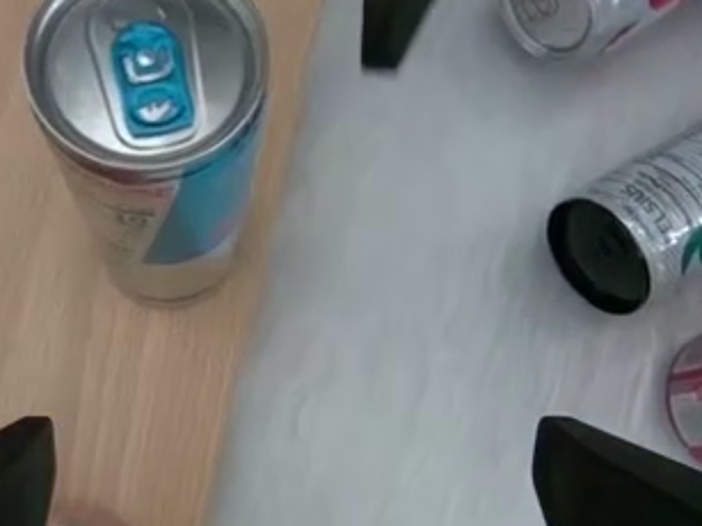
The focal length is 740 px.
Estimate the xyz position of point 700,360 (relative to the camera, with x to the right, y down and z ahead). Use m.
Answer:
(0.142, 0.041, 0.333)

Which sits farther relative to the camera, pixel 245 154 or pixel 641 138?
pixel 641 138

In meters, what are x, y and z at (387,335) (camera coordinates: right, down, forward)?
(0.014, 0.032, 0.328)

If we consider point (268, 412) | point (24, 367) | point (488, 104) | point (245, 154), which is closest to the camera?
point (245, 154)

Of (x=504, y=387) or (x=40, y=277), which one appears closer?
(x=40, y=277)

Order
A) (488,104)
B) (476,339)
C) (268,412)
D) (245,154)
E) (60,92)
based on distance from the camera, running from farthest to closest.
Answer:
(488,104) → (476,339) → (268,412) → (245,154) → (60,92)

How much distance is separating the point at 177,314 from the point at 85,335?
3.4 cm

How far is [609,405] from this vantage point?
339 millimetres

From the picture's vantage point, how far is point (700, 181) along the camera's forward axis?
315mm

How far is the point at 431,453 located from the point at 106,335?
0.146m

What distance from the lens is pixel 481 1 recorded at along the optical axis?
1.270 feet

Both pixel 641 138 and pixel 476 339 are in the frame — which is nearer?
pixel 476 339

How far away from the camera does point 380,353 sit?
32.5 cm

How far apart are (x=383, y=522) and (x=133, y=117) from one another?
215 millimetres

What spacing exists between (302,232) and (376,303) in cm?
4.5

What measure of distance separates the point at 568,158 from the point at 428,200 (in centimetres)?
7.1

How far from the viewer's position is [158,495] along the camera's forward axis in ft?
0.800

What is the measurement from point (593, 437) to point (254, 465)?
22.0cm

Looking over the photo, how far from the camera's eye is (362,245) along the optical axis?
0.339 metres

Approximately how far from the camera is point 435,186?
354mm

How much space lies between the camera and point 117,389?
25.2 centimetres

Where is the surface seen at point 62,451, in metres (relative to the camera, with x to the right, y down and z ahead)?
(-0.100, 0.065, 0.241)

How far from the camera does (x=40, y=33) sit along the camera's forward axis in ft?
0.481
